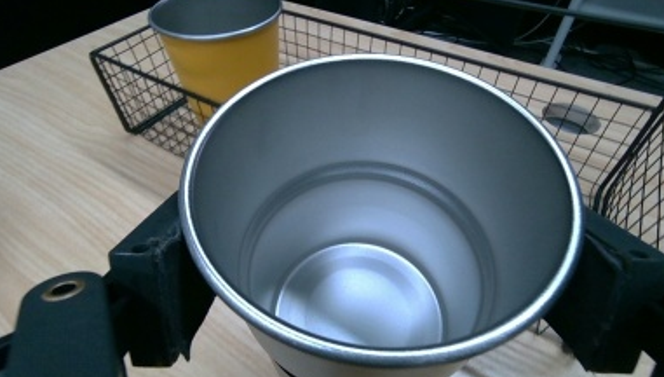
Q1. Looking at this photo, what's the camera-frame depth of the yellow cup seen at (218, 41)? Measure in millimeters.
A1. 218 mm

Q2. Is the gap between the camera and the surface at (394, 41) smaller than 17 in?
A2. yes

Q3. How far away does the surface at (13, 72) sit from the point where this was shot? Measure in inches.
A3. 16.5 in

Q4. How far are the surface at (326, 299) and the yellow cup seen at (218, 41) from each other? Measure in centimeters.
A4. 16.8 cm

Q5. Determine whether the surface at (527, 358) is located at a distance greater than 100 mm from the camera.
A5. yes

